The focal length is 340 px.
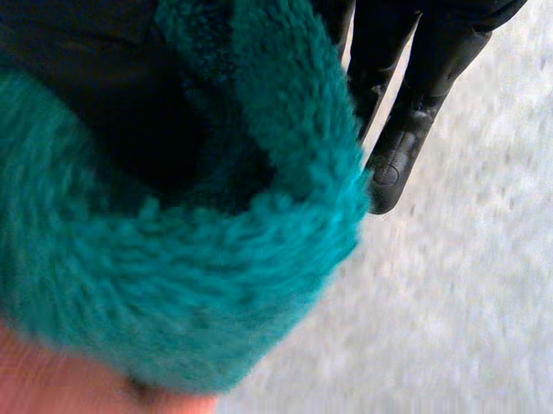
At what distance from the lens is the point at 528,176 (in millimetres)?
528

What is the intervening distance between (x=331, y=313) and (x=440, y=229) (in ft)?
0.694

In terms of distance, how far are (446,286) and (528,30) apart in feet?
1.366

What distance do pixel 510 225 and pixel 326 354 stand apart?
351 millimetres

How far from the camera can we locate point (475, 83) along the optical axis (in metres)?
0.519

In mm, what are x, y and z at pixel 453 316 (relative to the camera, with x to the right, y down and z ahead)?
(280, 175, 526)

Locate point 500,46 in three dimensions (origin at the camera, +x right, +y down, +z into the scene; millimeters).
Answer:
(350, -244, 520)

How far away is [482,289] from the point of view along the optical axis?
1.729 feet

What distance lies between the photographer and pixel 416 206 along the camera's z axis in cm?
52.0

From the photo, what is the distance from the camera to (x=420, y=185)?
52.0 cm

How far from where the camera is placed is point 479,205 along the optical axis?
52.5 centimetres

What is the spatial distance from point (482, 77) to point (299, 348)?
503mm

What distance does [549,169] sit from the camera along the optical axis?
20.84 inches

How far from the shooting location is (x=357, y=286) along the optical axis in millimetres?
518

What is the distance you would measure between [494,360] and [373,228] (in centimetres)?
28.9

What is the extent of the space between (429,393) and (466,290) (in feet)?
0.566

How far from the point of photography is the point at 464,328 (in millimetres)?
527

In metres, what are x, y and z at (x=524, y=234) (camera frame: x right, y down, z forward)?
(0.395, 0.047, 0.530)
